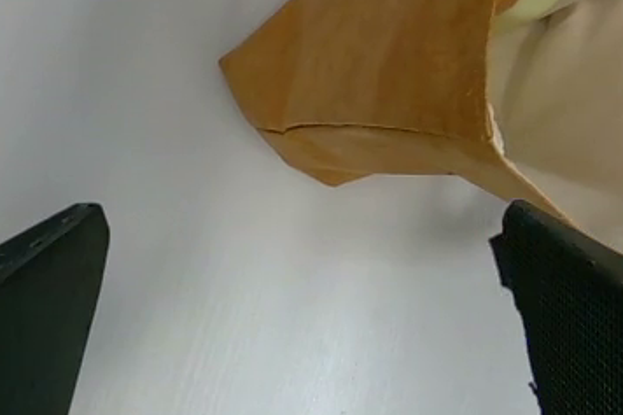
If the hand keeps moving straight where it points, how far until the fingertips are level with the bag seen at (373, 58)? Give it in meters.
0.161 meters.

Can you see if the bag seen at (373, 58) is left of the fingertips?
Nope.

